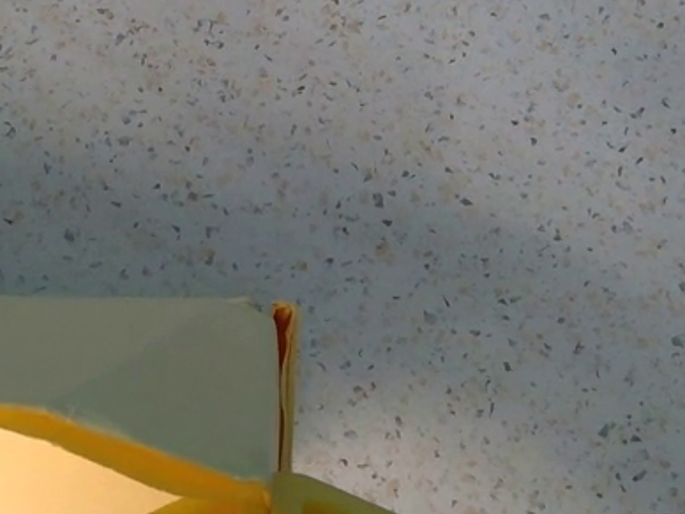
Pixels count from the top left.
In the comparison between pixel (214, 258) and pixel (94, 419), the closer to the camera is pixel (94, 419).
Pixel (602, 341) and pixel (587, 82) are 86 mm apart.
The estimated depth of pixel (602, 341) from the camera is 225 mm.
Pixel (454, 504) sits 210 mm from the camera.
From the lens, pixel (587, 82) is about 241 mm away.
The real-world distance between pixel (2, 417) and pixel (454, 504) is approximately 162 mm.
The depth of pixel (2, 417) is 74 mm.
